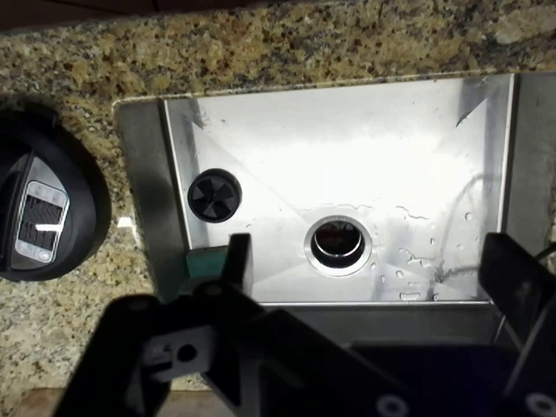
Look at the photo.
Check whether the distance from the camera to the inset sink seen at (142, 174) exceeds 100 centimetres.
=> no
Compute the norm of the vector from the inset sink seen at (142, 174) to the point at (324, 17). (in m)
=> About 0.319 metres, straight-line.
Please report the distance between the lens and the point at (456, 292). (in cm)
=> The depth is 70.5 centimetres.
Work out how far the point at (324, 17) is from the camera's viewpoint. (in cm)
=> The point at (324, 17) sits about 45.9 centimetres away.
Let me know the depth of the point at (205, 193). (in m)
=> About 0.692 metres.
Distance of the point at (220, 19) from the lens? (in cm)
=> 47.7 centimetres from the camera.
